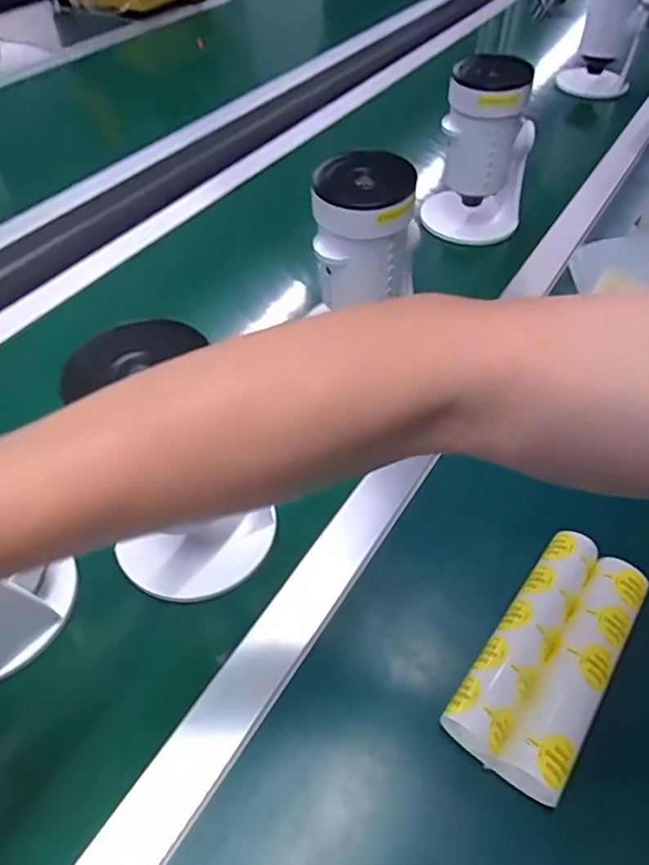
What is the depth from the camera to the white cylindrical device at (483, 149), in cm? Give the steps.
Edge pixels: (505, 55), (462, 246)
Physical size across the line of sight ≈ 23.0 cm
Size in pixels = √((505 − 462)² + (246 − 55)²) = 196 px
Focal length ≈ 590 px
Distance = focal length × physical size / size in pixels = 590 × 23.0 / 196 = 69.2 cm
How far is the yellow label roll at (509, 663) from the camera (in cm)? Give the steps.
Edge pixels: (591, 541), (462, 748)
Physical size across the line of sight ≈ 15.7 cm
Size in pixels = √((591 − 462)² + (748 − 541)²) = 244 px
Distance = focal length × physical size / size in pixels = 590 × 15.7 / 244 = 38.0 cm
